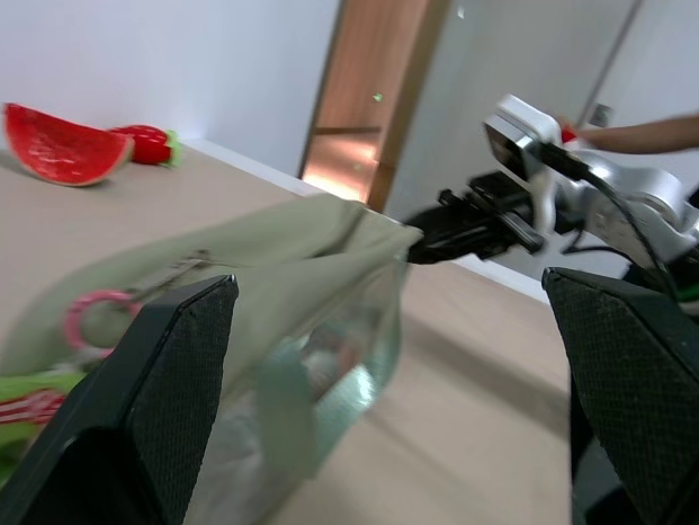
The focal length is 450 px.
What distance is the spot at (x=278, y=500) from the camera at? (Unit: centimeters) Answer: 25.0 centimeters
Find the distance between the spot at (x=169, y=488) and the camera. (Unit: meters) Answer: 0.066 meters
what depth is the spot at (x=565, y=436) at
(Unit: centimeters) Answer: 37.6 centimeters
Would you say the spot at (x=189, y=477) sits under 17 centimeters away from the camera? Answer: yes
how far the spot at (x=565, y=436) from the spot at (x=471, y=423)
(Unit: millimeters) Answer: 92 millimeters
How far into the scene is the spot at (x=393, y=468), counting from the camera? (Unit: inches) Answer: 11.6 inches
